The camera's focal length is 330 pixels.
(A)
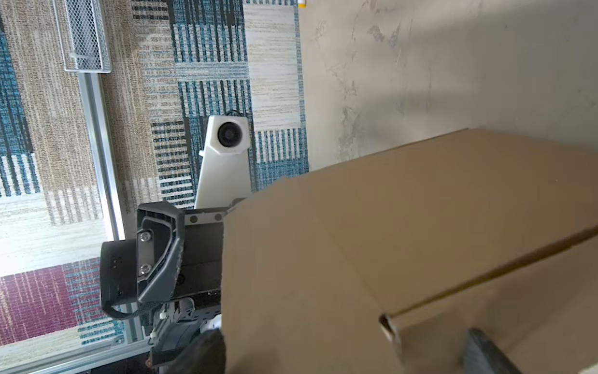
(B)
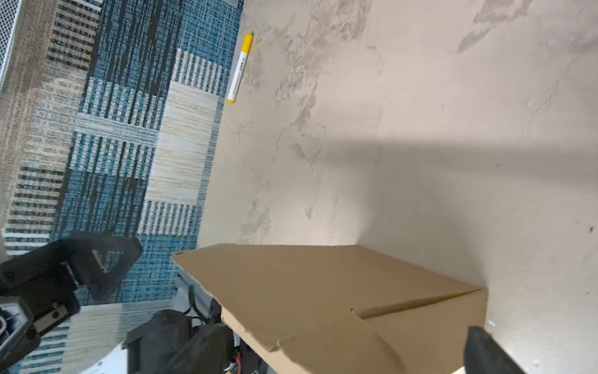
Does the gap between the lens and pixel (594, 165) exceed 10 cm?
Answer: Yes.
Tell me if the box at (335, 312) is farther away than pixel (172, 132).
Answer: No.
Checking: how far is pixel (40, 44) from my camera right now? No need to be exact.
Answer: Approximately 63 cm.
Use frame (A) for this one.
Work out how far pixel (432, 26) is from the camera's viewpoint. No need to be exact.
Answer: Approximately 27 cm.
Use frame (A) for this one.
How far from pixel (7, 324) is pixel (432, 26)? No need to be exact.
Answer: Approximately 90 cm.
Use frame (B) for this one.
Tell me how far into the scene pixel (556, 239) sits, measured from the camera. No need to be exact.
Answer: Approximately 22 cm.
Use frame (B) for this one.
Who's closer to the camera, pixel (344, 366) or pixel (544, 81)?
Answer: Pixel (344, 366).
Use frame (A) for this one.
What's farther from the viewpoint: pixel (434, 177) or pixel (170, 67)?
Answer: Pixel (170, 67).
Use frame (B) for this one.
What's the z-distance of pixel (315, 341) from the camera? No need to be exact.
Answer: Approximately 15 cm.
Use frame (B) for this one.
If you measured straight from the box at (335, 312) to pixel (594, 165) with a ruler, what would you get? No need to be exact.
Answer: Approximately 20 cm.
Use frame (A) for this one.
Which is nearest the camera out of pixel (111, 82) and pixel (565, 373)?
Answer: Pixel (565, 373).
